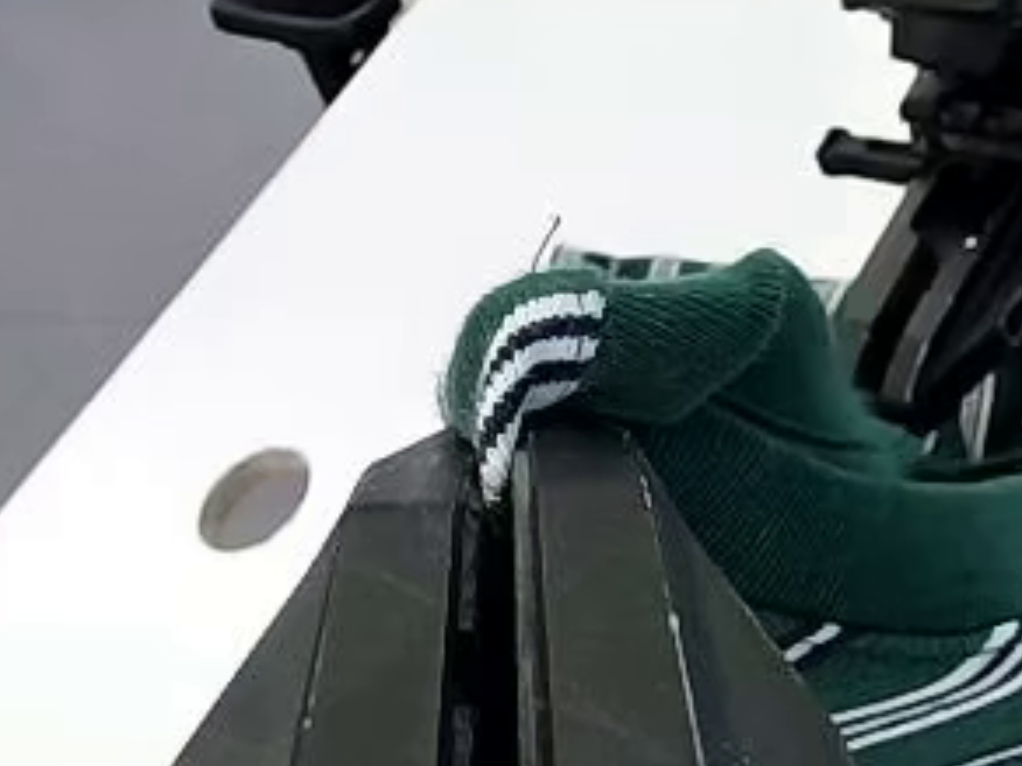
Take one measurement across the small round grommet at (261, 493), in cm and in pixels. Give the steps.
Actual size ≈ 5.2 cm
Edges: (203, 543), (302, 459)
Size in the image = √((302 - 203)² + (543 - 459)²) = 130 px
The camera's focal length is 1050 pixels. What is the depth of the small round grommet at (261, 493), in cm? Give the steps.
Distance from the camera = focal length · actual size / size in the image = 1050 · 5.2 / 130 = 42.0 cm
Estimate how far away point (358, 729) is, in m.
0.061
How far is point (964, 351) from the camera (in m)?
0.240
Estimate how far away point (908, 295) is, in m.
0.255
